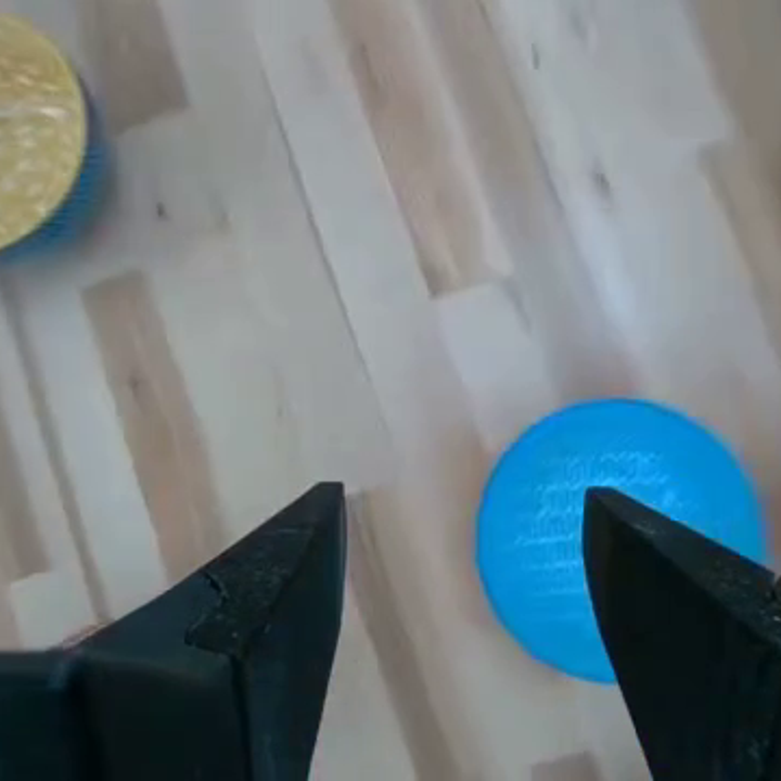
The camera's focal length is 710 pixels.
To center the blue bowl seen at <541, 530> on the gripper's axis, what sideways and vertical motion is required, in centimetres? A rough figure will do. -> right by 5 cm and down by 10 cm
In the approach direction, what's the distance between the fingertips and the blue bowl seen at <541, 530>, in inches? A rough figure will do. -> approx. 6 in
